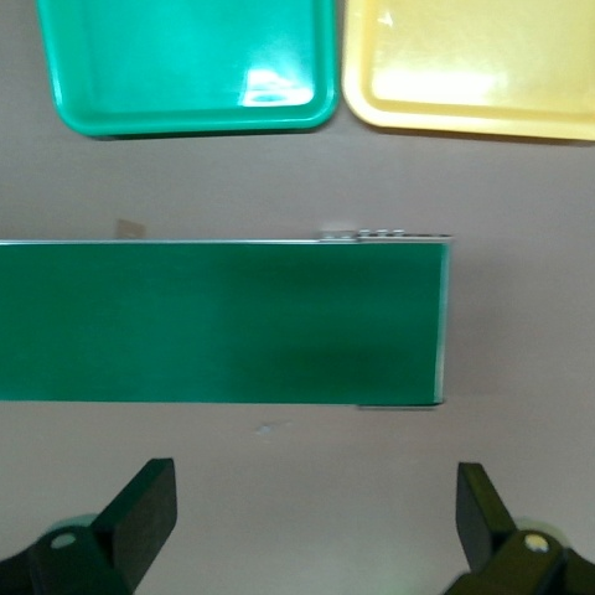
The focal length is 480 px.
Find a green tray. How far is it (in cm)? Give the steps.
Position in the image: (190, 63)
Opposite edges: (47, 68), (337, 68)
Apparent size = 337 - 47 = 290 px
Real size: about 25.3 cm
Depth = focal length * real size / apparent size = 480 * 25.3 / 290 = 41.9 cm
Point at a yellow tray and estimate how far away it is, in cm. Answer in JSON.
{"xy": [511, 63], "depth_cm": 42.9}
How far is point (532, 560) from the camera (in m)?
0.10
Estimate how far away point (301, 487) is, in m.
0.55
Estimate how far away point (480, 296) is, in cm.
48.8
